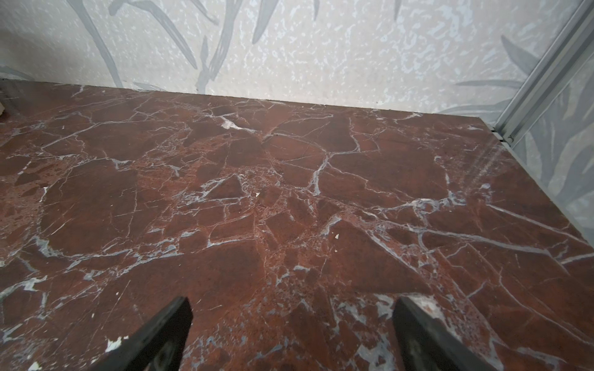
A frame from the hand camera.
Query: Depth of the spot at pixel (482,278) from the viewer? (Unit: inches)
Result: About 7.3 in from the camera.
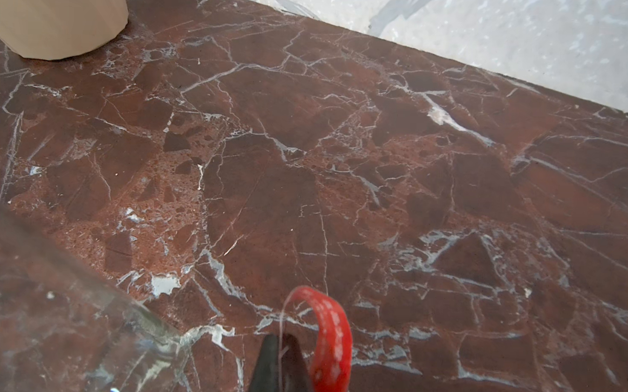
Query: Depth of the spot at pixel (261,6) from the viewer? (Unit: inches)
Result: About 16.3 in from the camera.
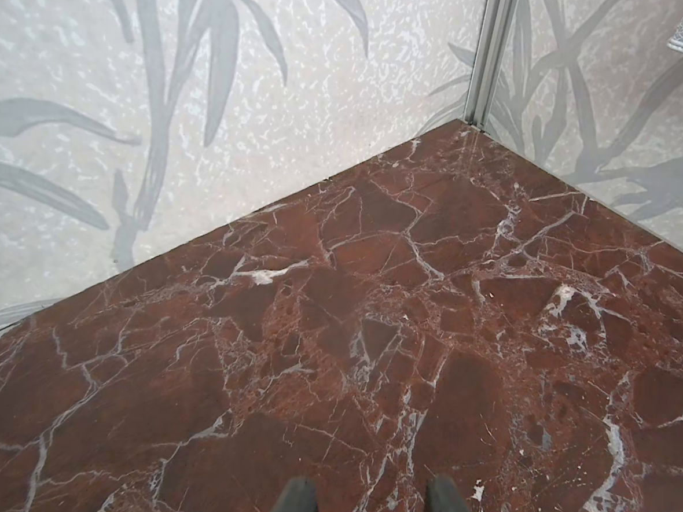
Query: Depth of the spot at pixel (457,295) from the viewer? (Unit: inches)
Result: About 16.8 in from the camera.
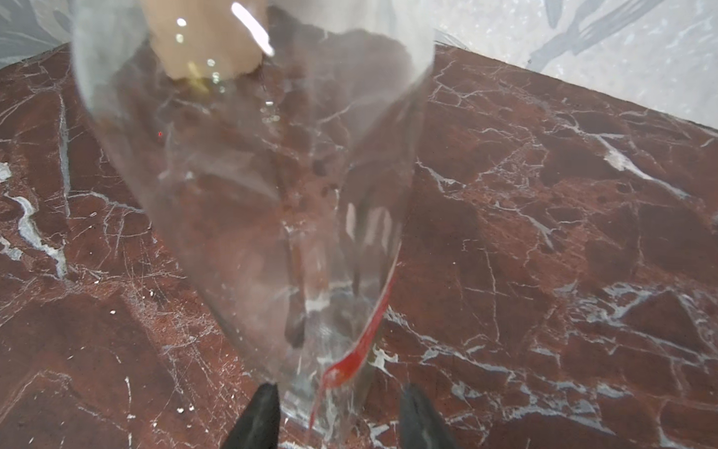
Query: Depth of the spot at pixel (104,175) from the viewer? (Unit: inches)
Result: About 11.7 in from the camera.
